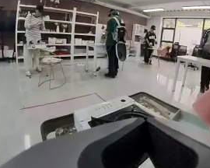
**Question:** I'd like to know the distance between the stove located at <103, 110> and pixel <75, 91>. Round it. Tell me briefly.
**Answer:** About 1.9 m apart.

**Question:** distance between pixel <143, 68> and pixel <82, 6>? Round it. Tell me briefly.
**Answer:** About 3.6 m.

**Question:** For my depth test, please say which of the stove located at <103, 110> and pixel <75, 91> is the farther object. Answer in a sentence.
**Answer:** Pixel <75, 91> lies farther out.

**Question:** Tell me how far into the scene pixel <63, 93> sits, measured from the camera. Round it. Answer in a sentence.
**Answer:** I'd say 2.1 m.

**Question:** For this image, determine the depth of pixel <87, 82>. Round it. Tell me briefly.
**Answer:** Looks like 2.6 m.

**Question:** What's the distance from my viewpoint to pixel <82, 81>? Round it. Answer in a sentence.
**Answer:** The depth is 2.7 m.

**Question:** Estimate the true distance between pixel <63, 93> and pixel <87, 82>. Round it. Tell me briefly.
**Answer:** About 0.6 m apart.

**Question:** Out of pixel <143, 68> and pixel <82, 6>, which is closer in? Answer in a sentence.
**Answer:** It looks like pixel <143, 68> is nearer.

